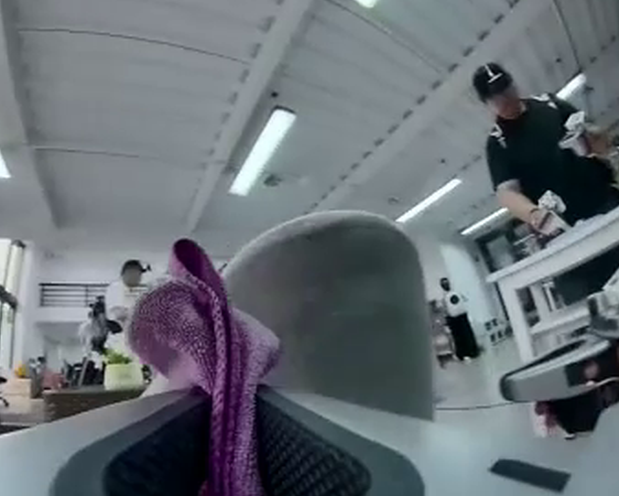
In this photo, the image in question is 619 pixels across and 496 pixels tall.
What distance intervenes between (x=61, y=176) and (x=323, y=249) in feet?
11.403

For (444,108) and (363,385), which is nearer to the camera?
(363,385)

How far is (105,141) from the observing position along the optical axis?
6.962ft

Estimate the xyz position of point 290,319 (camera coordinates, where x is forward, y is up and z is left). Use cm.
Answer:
(19.9, -5.2, 1.3)

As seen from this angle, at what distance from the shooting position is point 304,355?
0.643 ft

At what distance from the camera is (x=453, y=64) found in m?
2.632

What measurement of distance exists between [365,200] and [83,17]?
173.41 inches

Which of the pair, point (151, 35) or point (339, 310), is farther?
point (151, 35)

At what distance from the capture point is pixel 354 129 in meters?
3.179

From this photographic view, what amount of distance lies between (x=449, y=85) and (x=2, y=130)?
455.3 cm

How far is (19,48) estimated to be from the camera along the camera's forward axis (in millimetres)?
1010

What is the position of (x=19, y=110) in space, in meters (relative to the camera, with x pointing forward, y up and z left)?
(1.254, 1.137, 2.171)

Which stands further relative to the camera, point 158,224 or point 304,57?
point 158,224

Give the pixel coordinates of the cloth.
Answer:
(218,420)

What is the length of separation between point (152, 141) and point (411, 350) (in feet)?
9.631

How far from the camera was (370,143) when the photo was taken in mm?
3505

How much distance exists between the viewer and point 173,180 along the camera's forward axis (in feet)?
9.849

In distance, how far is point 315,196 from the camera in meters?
4.343
